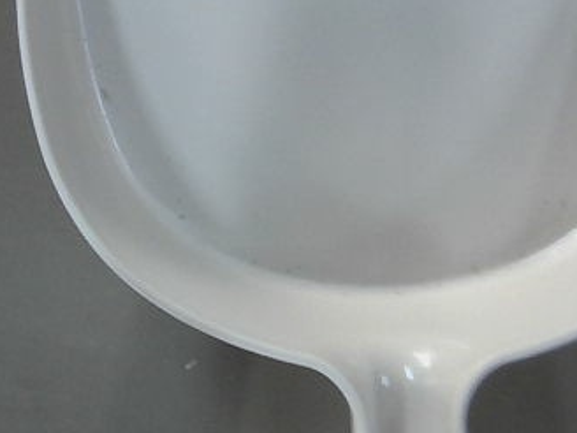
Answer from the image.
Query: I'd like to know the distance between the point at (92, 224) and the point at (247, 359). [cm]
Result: 6.6 cm
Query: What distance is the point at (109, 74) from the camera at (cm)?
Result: 26.6 cm
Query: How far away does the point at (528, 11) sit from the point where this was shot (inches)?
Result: 10.2 in
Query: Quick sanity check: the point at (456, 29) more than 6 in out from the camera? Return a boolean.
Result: true
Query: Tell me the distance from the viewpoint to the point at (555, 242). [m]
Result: 0.256 m
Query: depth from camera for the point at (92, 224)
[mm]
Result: 257 mm
